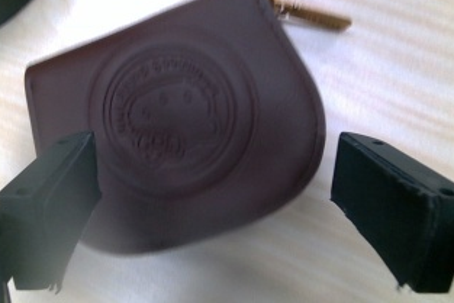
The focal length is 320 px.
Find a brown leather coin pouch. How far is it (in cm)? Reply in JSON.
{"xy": [190, 90], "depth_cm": 11.4}
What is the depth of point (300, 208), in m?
0.135
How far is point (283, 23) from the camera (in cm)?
13.4
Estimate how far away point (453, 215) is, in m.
0.062
